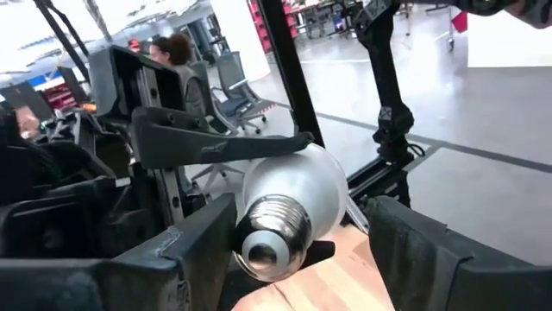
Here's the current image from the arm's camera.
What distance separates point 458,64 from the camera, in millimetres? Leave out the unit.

3518

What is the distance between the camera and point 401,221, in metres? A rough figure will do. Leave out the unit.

0.08

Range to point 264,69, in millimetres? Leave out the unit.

4598

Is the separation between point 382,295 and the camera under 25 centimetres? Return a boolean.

false

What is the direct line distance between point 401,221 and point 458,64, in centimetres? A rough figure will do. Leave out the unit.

429

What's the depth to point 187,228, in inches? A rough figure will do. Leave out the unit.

3

